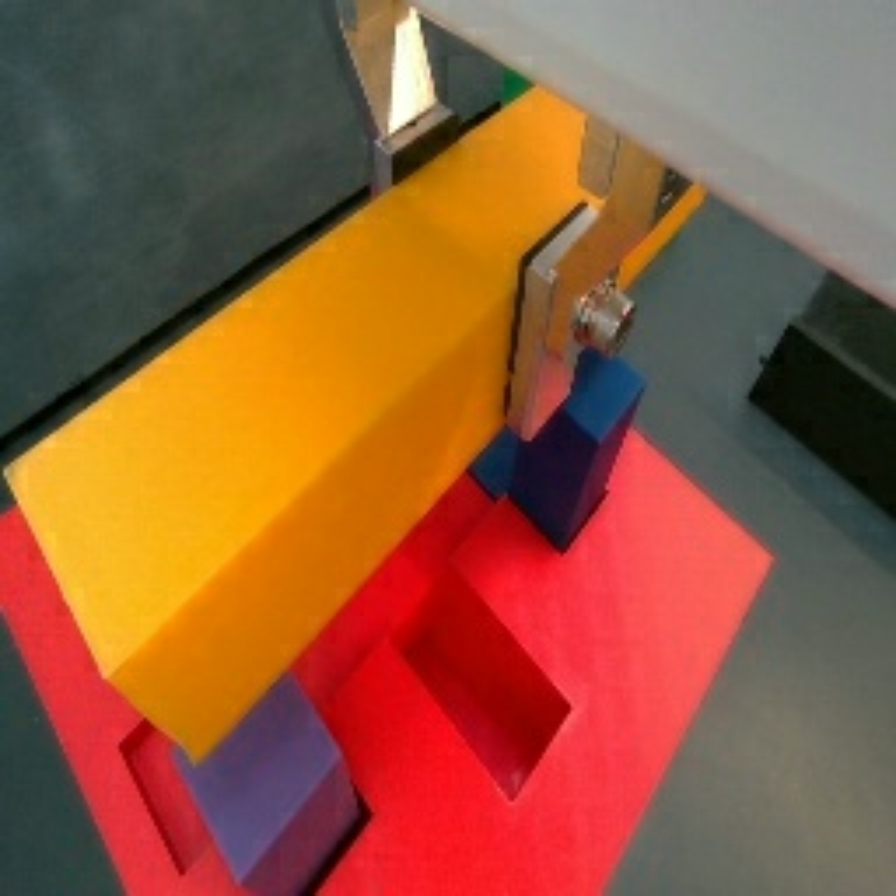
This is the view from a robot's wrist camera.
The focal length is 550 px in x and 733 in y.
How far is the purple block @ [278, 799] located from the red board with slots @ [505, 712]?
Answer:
5.1 inches
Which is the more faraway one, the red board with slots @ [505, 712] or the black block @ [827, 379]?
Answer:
the black block
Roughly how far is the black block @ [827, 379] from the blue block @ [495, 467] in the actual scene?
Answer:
7.6 inches
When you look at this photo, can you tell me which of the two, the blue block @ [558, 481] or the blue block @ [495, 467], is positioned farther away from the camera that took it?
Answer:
the blue block @ [495, 467]
